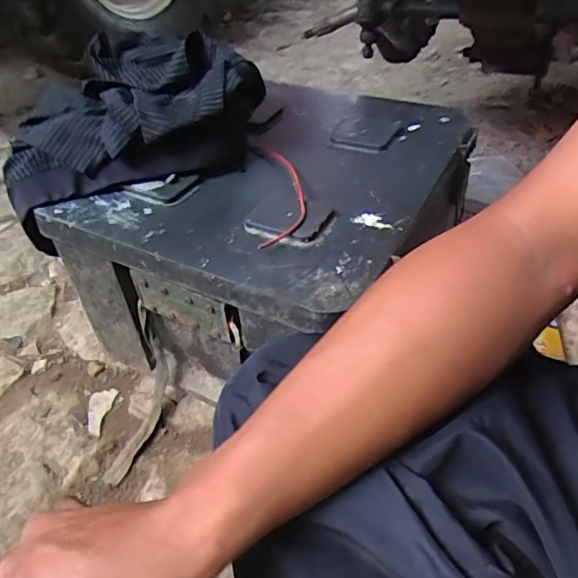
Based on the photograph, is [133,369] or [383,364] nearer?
[383,364]

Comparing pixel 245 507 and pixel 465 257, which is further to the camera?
pixel 465 257

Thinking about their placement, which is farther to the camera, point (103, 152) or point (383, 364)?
point (103, 152)

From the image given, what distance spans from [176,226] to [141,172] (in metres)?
0.077

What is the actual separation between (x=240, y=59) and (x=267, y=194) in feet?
0.532

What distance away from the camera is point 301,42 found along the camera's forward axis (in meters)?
1.673

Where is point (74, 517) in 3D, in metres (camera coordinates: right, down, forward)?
(-0.112, 0.119, 0.267)

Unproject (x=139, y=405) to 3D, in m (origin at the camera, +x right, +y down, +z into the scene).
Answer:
(-0.176, 0.138, 0.604)

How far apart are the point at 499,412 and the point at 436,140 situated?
1.161 feet

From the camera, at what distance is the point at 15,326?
0.706 metres

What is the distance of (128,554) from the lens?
24.2 centimetres

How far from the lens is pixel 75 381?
634 mm

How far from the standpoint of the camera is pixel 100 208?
49.9 cm

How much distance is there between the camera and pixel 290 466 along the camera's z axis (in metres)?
0.263

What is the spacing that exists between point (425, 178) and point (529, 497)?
32.4 centimetres

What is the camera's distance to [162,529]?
249 mm

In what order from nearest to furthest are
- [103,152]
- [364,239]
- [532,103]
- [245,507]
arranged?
[245,507] → [364,239] → [103,152] → [532,103]

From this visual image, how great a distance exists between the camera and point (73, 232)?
0.484 meters

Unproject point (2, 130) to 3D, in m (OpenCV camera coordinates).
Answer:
(-0.632, -0.350, 1.132)

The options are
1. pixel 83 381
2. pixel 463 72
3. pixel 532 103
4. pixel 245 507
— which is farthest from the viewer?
pixel 463 72

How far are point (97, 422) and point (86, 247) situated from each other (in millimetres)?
221

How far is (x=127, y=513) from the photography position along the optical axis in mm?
260

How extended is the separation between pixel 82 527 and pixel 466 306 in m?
0.231
